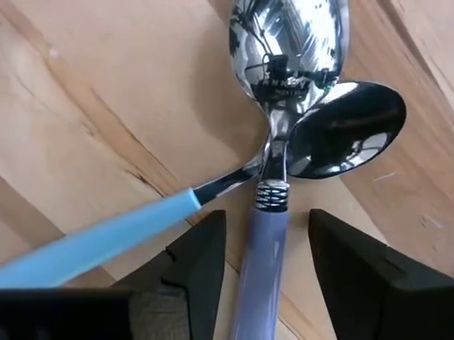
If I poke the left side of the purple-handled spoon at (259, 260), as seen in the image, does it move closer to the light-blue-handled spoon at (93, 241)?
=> no
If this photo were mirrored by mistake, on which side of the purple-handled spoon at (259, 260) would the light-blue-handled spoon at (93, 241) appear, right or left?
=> right
